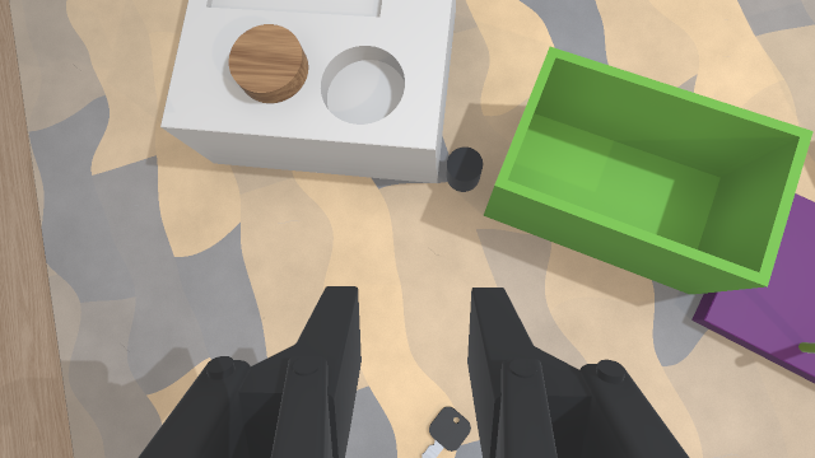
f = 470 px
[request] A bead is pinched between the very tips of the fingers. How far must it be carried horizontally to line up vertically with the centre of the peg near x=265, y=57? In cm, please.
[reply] 17.6
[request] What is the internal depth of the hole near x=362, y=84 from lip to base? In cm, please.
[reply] 1.6
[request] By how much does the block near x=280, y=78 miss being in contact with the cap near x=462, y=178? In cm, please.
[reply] 0.6
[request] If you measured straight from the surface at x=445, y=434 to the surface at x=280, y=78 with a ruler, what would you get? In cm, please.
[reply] 23.8
